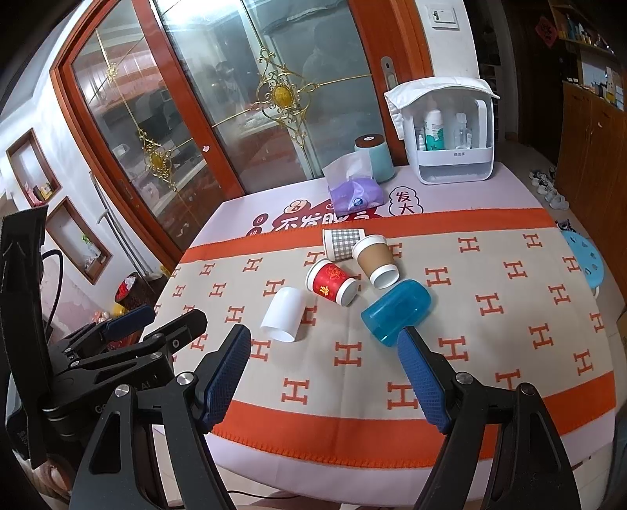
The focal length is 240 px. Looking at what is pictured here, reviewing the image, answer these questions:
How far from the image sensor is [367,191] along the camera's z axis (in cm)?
62.4

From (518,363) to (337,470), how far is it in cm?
33.8

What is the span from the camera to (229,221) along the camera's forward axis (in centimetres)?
85.9

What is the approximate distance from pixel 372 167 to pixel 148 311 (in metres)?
0.686

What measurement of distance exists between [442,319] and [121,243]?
1800 mm

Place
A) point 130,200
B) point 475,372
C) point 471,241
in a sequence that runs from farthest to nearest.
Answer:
point 130,200, point 471,241, point 475,372

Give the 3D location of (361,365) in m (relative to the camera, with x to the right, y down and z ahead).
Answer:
(0.063, 0.161, 0.380)

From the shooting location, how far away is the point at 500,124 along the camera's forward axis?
220.8 cm

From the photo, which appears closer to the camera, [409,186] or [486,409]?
[486,409]

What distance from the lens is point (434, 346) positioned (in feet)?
1.183

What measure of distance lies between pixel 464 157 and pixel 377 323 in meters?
0.537

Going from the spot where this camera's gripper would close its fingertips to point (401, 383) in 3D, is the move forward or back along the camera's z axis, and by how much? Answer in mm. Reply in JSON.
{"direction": "forward", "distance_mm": 210}

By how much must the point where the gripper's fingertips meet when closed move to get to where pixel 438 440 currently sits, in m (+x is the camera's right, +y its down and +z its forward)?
(0.168, 0.214, 0.129)

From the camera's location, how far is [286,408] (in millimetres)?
362

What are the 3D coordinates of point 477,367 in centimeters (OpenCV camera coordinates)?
(24.9, 15.8, 30.9)

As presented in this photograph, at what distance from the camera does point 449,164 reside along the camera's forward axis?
570 mm

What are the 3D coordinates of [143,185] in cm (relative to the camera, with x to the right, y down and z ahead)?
(-107.3, -50.4, 106.8)

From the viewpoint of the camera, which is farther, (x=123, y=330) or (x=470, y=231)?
(x=470, y=231)

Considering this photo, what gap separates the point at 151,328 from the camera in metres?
0.597

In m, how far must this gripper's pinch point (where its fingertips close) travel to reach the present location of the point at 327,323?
0.334

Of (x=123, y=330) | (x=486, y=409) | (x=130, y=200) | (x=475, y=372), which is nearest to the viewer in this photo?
(x=486, y=409)

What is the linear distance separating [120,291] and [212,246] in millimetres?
1140

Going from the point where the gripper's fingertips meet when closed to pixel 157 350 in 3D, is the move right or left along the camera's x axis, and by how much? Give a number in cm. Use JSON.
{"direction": "left", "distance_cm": 9.8}

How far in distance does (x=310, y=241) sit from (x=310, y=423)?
1.449 ft

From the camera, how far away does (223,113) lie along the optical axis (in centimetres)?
72.7

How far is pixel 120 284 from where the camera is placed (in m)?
1.296
